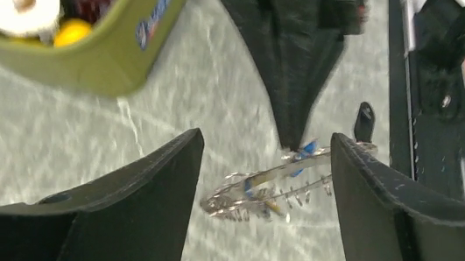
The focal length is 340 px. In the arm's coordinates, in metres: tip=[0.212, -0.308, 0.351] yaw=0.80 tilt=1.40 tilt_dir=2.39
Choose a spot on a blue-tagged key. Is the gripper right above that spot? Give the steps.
Blue-tagged key: pixel (304, 155)
Spot straight below the gripper: (293, 241)
Offset right in the image ~ 0.017 m
Offset up in the image ~ 0.022 m
Image right, in the arm's axes = (cos(yaw), sin(yaw)) = (cos(0.80), sin(0.80)) = (0.697, 0.717)
Image up, in the arm's axes = (-sin(yaw), cos(yaw)) = (-0.717, 0.697)
Move = offset right * image right + offset up * image up = 0.017 * (0.697, 0.717) + 0.022 * (-0.717, 0.697) = (-0.004, 0.028) m
Goal = tip + move = (0.212, -0.308) + (-0.004, 0.028) = (0.208, -0.280) m
Length of the move = sqrt((-0.004)**2 + 0.028**2) = 0.028 m
Lined up (within 0.02 m)? 0.028 >= 0.02, so no
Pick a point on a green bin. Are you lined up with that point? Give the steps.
Green bin: pixel (108, 63)
Spot straight below the gripper: (293, 241)
Offset right in the image ~ -0.252 m
Offset up in the image ~ 0.214 m
Image right, in the arm's axes = (cos(yaw), sin(yaw)) = (cos(0.80), sin(0.80)) = (0.697, 0.717)
Image up, in the arm's axes = (-sin(yaw), cos(yaw)) = (-0.717, 0.697)
Move = offset right * image right + offset up * image up = -0.252 * (0.697, 0.717) + 0.214 * (-0.717, 0.697) = (-0.329, -0.032) m
Goal = tip + move = (0.212, -0.308) + (-0.329, -0.032) = (-0.117, -0.340) m
Length of the move = sqrt((-0.329)**2 + (-0.032)**2) = 0.331 m
Lined up (within 0.02 m)? 0.331 >= 0.02, so no
